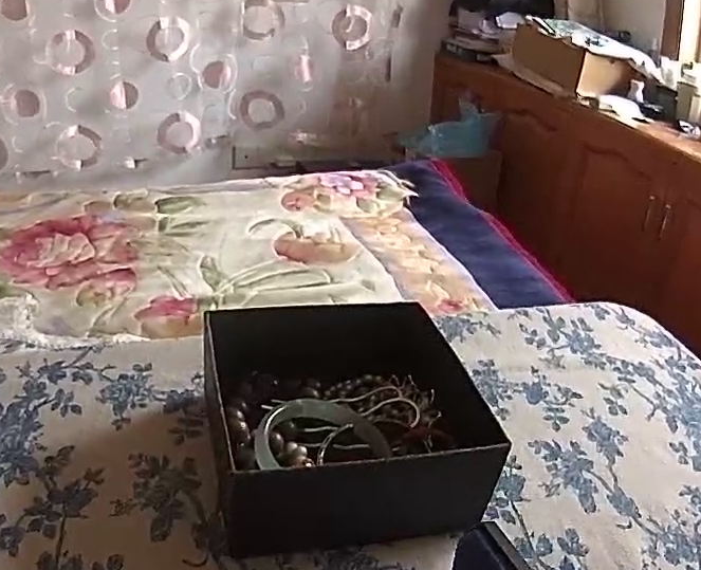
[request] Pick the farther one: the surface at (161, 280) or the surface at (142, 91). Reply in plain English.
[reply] The surface at (142, 91), by depth.
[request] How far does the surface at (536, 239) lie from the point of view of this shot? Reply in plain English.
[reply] The depth is 196 centimetres.
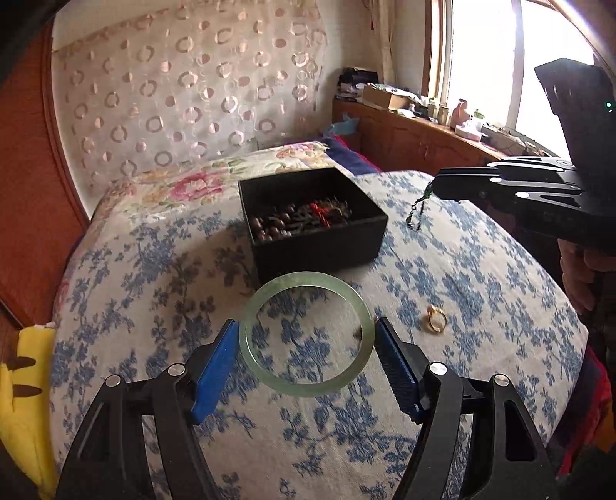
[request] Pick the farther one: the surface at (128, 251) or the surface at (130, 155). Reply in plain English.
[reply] The surface at (130, 155), by depth.
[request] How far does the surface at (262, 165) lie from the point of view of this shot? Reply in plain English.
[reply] The depth is 114 centimetres.
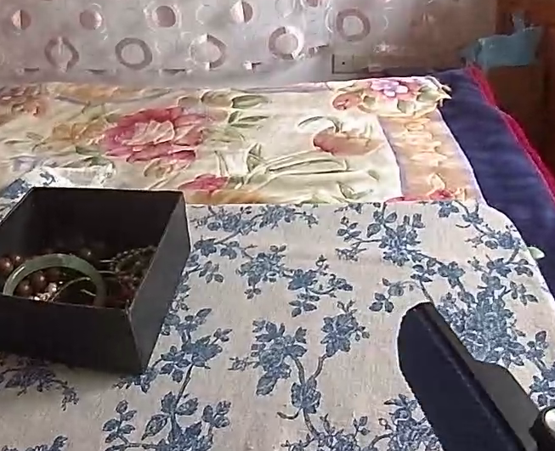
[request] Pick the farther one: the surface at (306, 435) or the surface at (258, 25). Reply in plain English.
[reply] The surface at (258, 25), by depth.
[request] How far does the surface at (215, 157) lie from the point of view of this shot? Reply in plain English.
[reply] The depth is 115 centimetres.
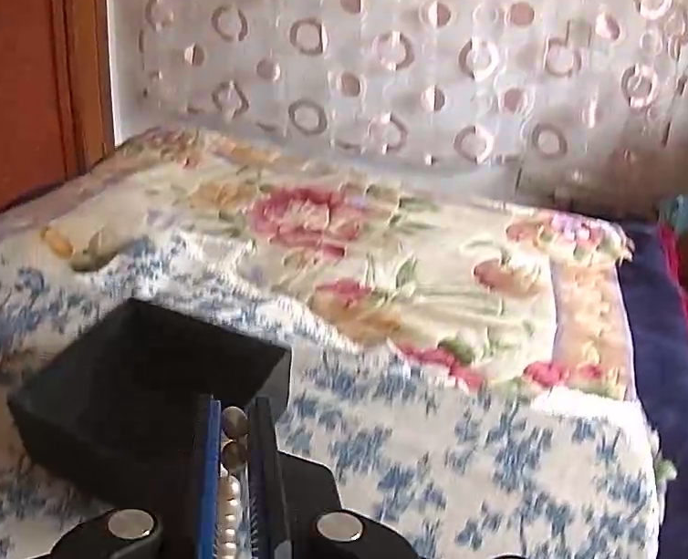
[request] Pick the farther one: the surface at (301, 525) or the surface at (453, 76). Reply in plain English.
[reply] The surface at (453, 76), by depth.
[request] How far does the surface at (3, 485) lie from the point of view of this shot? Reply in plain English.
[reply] The depth is 29 centimetres.
